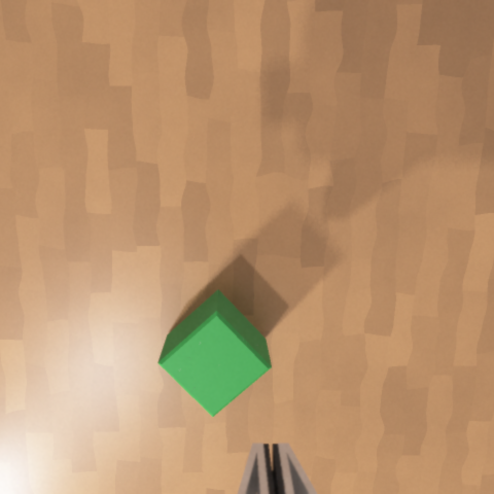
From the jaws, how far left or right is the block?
18 mm to the left
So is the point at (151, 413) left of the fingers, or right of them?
left
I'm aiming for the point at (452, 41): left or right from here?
right
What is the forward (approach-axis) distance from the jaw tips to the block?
75 mm
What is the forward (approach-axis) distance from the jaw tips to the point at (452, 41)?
115 mm
